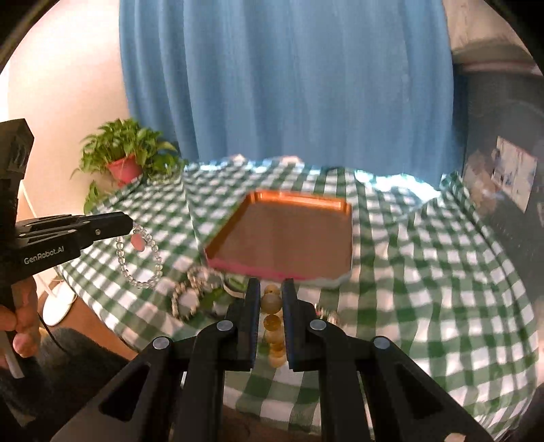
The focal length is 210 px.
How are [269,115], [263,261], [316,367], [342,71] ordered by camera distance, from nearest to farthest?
1. [316,367]
2. [263,261]
3. [342,71]
4. [269,115]

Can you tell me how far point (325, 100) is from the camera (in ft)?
1.559

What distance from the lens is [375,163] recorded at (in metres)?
0.523

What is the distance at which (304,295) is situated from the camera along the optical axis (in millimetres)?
284

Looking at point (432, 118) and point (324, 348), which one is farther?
point (432, 118)

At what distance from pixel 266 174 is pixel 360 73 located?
42.1 cm

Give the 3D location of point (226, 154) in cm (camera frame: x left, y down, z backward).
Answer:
(17.3, -29.5, -75.7)

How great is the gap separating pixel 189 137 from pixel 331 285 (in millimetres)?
728

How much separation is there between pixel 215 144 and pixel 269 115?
23.6 centimetres

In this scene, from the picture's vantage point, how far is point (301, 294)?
285 millimetres

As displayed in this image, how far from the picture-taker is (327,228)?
410 millimetres

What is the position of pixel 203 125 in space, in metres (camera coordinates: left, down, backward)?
(0.242, -0.376, -0.648)

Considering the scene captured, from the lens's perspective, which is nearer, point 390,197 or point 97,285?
point 97,285

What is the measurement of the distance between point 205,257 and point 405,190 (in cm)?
56.2

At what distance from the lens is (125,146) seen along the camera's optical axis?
1.736 ft

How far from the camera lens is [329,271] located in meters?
0.319

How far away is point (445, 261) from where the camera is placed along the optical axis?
0.290m
